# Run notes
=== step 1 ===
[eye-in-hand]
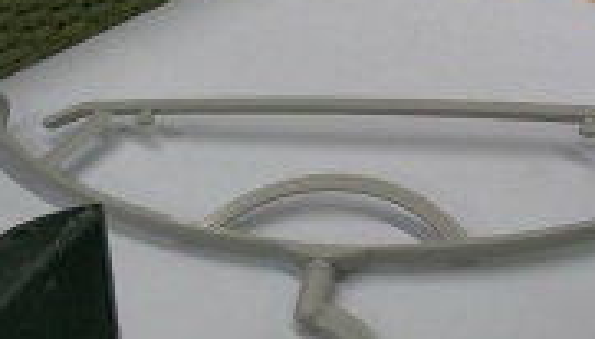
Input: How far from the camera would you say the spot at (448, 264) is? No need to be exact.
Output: 30 cm
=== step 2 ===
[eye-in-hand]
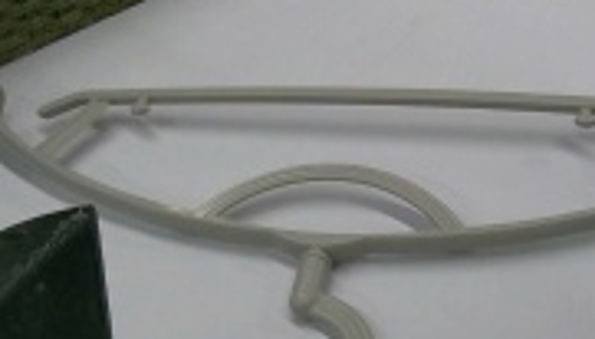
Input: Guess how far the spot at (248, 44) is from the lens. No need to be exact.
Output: 46 cm
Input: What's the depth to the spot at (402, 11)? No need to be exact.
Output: 46 cm
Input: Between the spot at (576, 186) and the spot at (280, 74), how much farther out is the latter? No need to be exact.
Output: 11 cm
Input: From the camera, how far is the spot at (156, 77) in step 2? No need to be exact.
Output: 44 cm
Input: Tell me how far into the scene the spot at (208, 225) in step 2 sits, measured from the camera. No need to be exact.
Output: 32 cm
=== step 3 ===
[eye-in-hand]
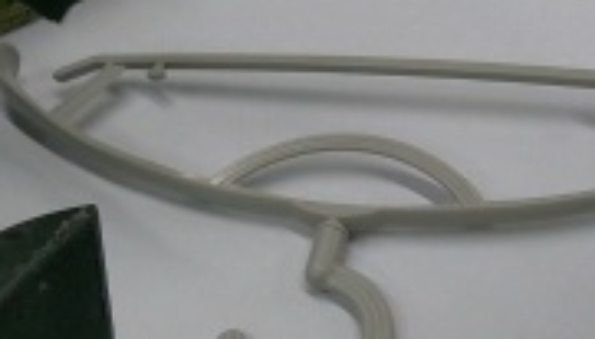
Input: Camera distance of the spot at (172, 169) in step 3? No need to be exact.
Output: 35 cm
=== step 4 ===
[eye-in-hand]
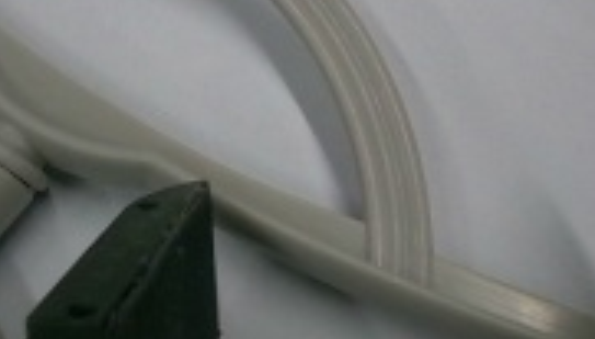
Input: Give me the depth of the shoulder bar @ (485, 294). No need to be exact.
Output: 11 cm
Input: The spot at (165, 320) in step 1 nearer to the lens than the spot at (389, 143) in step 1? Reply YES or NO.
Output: YES
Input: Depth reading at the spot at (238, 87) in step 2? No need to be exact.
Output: 39 cm
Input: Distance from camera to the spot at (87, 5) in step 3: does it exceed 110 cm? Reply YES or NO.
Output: NO
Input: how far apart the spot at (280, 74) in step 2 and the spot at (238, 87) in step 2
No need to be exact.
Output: 4 cm
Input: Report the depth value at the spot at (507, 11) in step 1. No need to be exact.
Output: 46 cm
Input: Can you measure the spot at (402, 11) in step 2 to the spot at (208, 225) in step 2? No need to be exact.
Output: 22 cm
